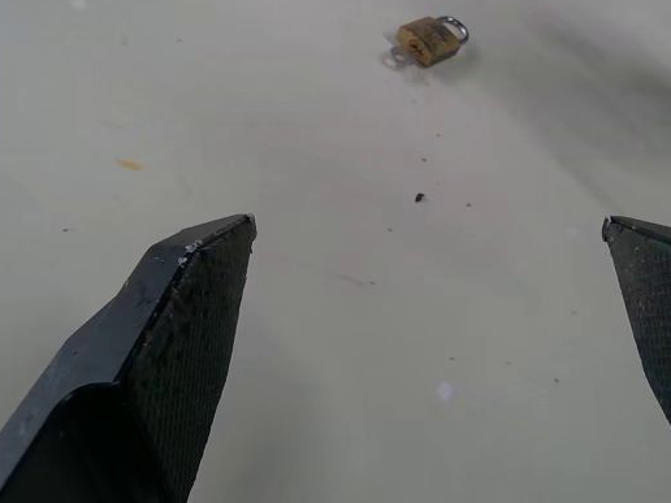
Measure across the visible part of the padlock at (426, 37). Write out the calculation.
Actual size ≈ 2.2 cm
Edges: (419, 18), (437, 63)
Apparent size = sqrt((437 - 419)^2 + (63 - 18)^2) = 48 px
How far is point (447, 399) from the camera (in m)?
0.132
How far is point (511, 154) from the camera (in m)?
0.203
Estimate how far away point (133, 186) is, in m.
0.134
